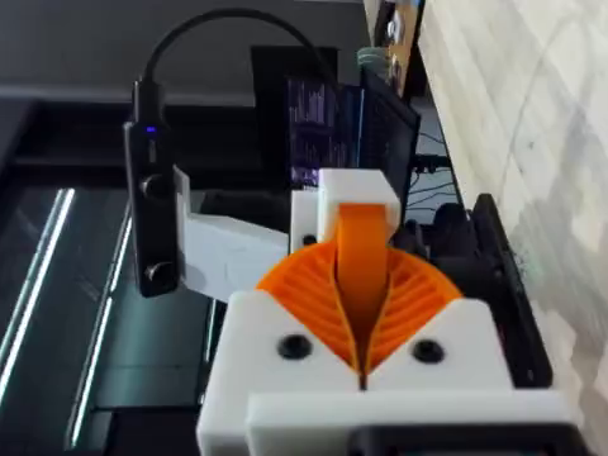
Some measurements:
Query: Depth check: which is nearer the camera, the spot at pixel <424, 56> or the spot at pixel <474, 80>?
[A] the spot at pixel <474, 80> [B] the spot at pixel <424, 56>
Result: [A] the spot at pixel <474, 80>
Query: Tell me how far into the scene the spot at pixel <528, 95> sits, measured from the camera.
[A] 37.5 cm [B] 53.3 cm [C] 26.4 cm
Result: [A] 37.5 cm
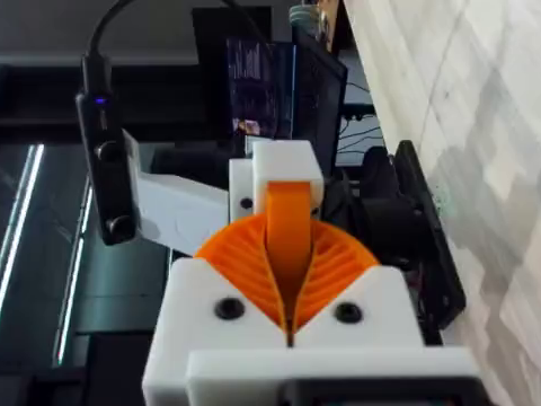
Query: Depth check: which is nearer the camera, the spot at pixel <33, 232> or the spot at pixel <183, 152>?
[A] the spot at pixel <183, 152> [B] the spot at pixel <33, 232>
Result: [A] the spot at pixel <183, 152>
Query: Tell me how far into the scene the spot at pixel <83, 267> sits, measured from the camera.
[A] 287.8 cm [B] 561.2 cm
Result: [A] 287.8 cm
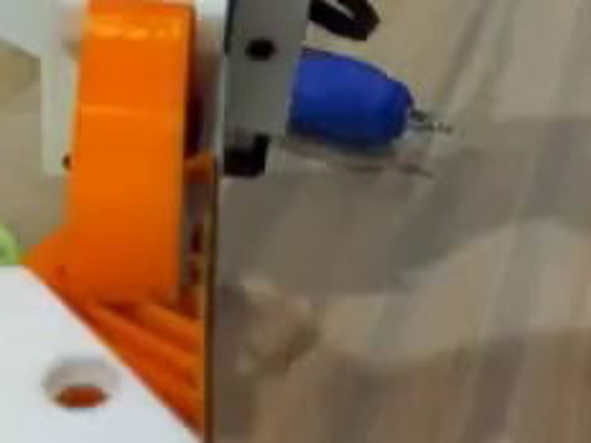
Query: Depth check: which is nearer the camera, the spot at pixel <49, 212> or the spot at pixel <11, 306>?
[A] the spot at pixel <11, 306> [B] the spot at pixel <49, 212>
Result: [A] the spot at pixel <11, 306>
Query: Tell me how far into the scene the spot at pixel <447, 225> sits, measured from the camera.
[A] 47.4 cm [B] 94.6 cm
Result: [A] 47.4 cm
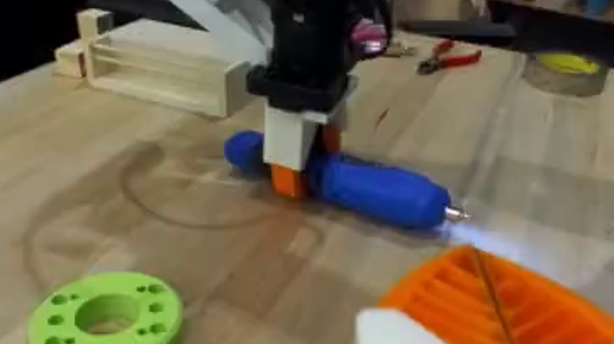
Query: Depth check: which is nearer the camera, the spot at pixel <172, 239> or the spot at pixel <397, 153>?
[A] the spot at pixel <397, 153> [B] the spot at pixel <172, 239>
Result: [B] the spot at pixel <172, 239>
Query: Tell me how far into the scene the spot at pixel <596, 119> sits, measured from the camera.
[A] 73.1 cm [B] 49.0 cm [C] 22.1 cm [D] 32.9 cm
Result: [A] 73.1 cm
